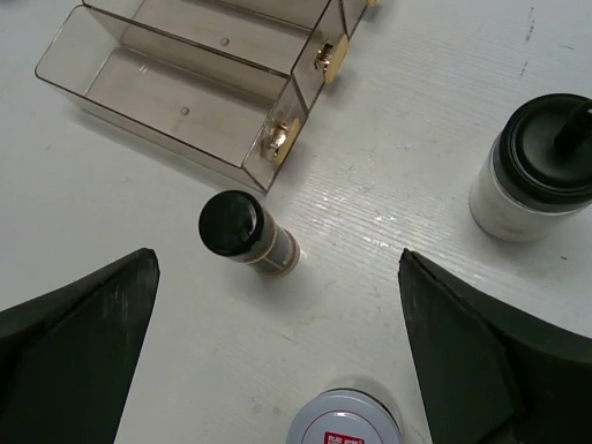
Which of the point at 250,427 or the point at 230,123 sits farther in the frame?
the point at 230,123

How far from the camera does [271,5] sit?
0.41m

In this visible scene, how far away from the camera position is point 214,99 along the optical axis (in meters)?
0.41

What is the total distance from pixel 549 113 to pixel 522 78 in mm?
144

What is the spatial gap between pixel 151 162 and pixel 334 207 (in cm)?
17.4

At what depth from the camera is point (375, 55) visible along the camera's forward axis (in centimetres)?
39.1

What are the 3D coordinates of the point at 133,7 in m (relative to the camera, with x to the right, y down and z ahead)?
(-0.167, -0.220, 0.456)

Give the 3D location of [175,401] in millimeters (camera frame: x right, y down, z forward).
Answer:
(-93, 139, 351)

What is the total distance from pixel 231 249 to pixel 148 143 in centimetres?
20.5

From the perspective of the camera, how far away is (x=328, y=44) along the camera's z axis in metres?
0.36

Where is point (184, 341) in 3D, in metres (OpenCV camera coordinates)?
(-0.089, 0.095, 0.362)

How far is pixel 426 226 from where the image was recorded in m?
0.34

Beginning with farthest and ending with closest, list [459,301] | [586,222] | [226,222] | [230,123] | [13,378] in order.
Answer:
1. [230,123]
2. [586,222]
3. [226,222]
4. [459,301]
5. [13,378]

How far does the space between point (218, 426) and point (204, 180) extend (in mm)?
198

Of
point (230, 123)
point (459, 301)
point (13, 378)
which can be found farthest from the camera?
point (230, 123)

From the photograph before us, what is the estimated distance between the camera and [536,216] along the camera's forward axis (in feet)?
0.85

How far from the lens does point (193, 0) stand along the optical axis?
0.45 m

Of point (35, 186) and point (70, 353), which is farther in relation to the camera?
point (35, 186)

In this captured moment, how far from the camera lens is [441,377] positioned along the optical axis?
0.11m

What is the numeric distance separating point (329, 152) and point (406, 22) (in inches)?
5.46

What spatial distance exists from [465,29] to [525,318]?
357mm

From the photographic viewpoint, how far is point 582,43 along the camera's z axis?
1.167 ft

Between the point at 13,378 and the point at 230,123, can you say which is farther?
the point at 230,123
